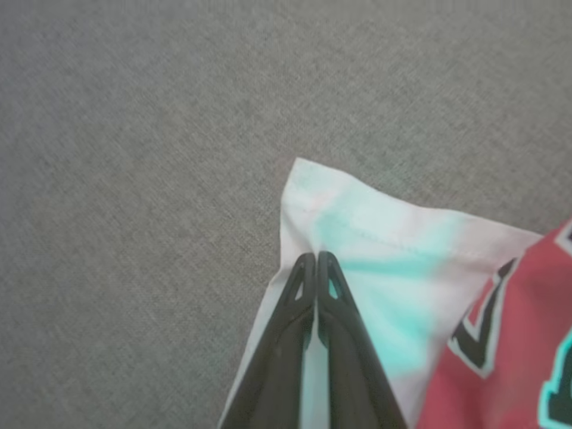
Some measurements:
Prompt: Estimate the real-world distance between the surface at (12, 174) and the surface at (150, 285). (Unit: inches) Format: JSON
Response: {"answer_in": 3.3}

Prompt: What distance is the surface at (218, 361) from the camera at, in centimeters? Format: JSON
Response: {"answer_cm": 10.1}

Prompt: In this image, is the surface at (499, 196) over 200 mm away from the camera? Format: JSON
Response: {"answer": false}

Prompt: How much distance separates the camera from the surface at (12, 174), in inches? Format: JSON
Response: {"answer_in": 5.3}

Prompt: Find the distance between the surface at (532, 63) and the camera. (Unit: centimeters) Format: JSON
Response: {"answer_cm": 11.9}

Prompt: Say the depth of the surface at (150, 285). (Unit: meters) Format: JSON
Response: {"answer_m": 0.111}

